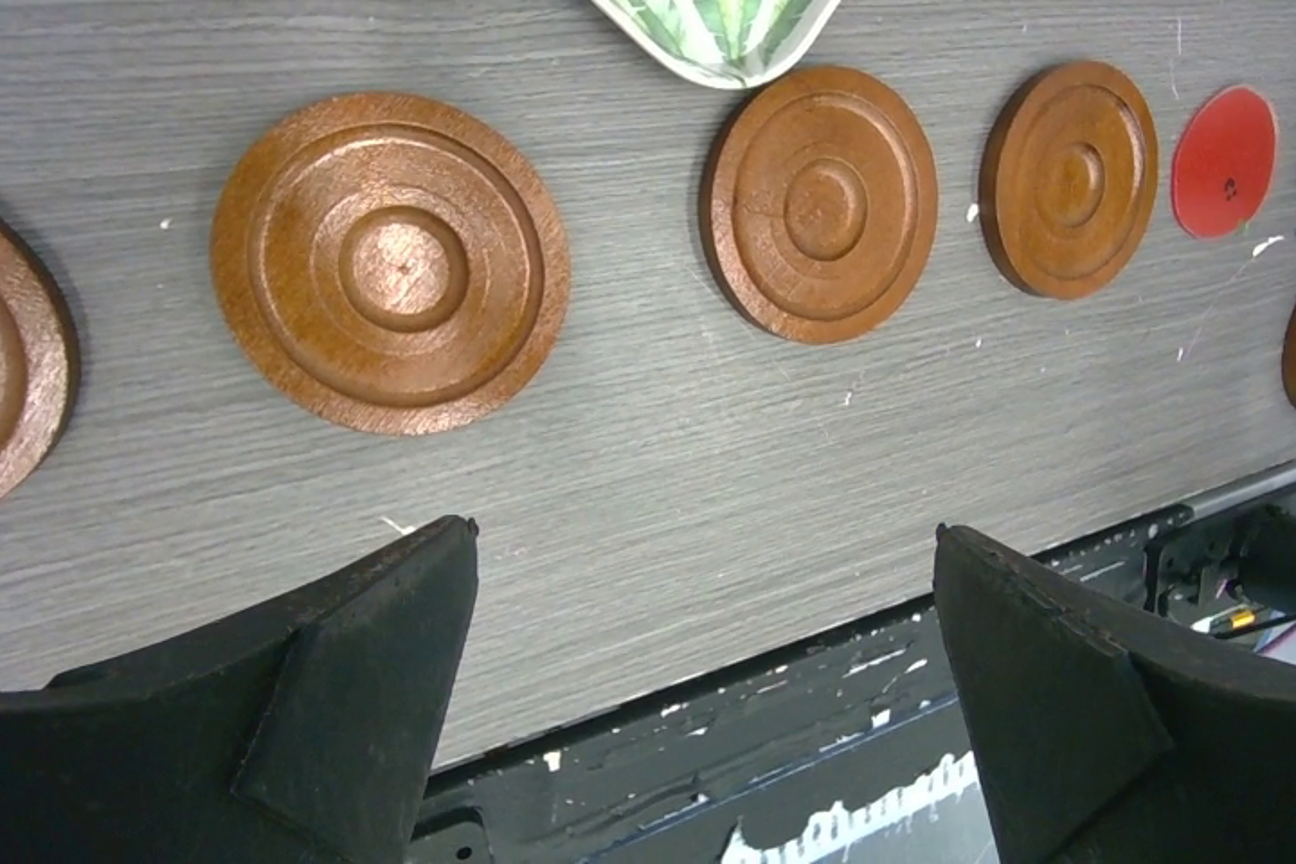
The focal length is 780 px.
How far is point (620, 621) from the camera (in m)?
0.33
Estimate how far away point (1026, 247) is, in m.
0.37
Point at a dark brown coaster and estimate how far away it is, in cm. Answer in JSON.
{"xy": [389, 243], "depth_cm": 25.0}
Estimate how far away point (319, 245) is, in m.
0.24
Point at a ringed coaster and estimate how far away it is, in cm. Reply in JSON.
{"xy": [1068, 161], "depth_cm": 36.8}
